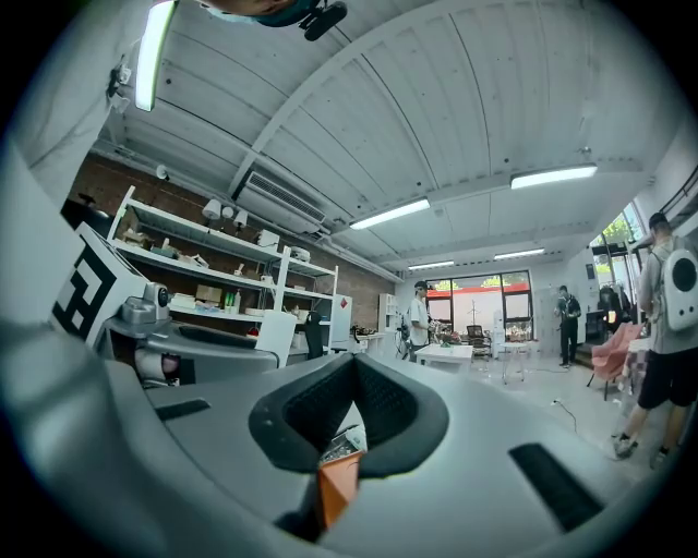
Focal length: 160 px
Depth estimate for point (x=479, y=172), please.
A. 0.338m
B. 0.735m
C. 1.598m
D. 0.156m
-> C. 1.598m
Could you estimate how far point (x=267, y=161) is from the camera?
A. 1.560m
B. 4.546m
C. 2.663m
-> A. 1.560m
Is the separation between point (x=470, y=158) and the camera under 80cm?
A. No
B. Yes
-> A. No
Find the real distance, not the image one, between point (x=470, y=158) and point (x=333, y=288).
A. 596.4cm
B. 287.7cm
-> B. 287.7cm
